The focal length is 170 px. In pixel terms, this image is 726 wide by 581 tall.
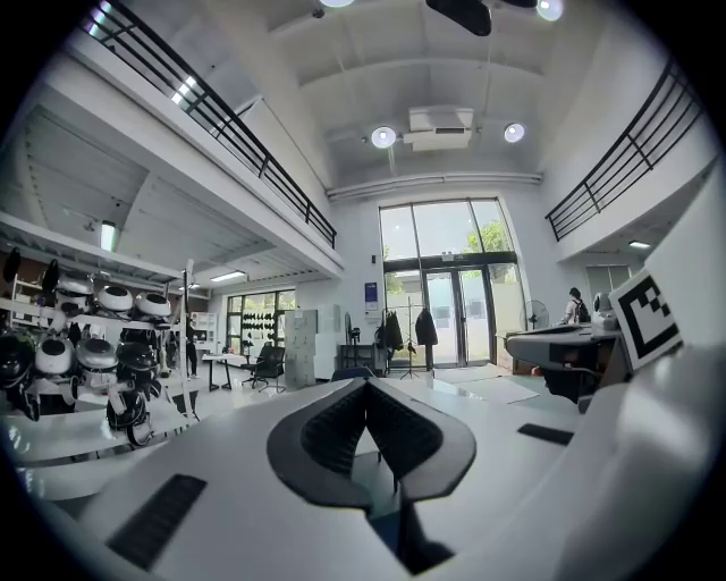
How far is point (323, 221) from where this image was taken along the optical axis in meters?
4.09

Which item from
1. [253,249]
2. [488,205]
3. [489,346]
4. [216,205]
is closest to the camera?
[216,205]

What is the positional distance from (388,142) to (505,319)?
4.98m

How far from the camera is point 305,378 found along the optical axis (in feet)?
12.19

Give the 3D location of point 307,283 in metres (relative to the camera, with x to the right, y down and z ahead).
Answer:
(-1.520, -0.274, 4.634)

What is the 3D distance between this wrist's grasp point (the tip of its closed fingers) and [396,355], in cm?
435.5

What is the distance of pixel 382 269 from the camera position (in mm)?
4284

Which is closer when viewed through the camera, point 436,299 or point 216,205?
point 216,205

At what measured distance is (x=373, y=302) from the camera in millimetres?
4135

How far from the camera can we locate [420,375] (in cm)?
356.3

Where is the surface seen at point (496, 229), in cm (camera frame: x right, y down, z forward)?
(375.5, -178.1, 394.2)

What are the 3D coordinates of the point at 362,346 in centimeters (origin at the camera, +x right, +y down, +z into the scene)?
(-0.5, 123.6, 382.9)

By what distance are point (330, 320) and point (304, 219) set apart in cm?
231.6

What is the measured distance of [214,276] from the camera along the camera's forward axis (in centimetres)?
359.0

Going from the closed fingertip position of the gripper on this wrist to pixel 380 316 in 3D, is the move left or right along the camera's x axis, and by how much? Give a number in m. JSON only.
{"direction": "right", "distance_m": 0.419}

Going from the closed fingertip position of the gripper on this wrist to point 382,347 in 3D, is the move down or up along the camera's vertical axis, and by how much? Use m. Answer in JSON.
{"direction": "down", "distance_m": 1.188}

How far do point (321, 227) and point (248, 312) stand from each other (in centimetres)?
383.0

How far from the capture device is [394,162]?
3.83 metres

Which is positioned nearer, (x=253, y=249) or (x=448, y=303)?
(x=253, y=249)

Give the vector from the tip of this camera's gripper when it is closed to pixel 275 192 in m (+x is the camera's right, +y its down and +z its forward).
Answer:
(-1.442, -1.706, 2.284)

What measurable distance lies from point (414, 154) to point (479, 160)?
1908 millimetres

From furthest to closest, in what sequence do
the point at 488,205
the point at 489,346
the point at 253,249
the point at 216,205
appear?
the point at 488,205 > the point at 489,346 > the point at 253,249 > the point at 216,205

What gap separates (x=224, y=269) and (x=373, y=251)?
12.584 ft

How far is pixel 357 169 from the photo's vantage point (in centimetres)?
473.5

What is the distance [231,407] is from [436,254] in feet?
18.12

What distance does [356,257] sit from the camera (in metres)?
4.45

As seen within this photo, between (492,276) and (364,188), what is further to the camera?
(364,188)
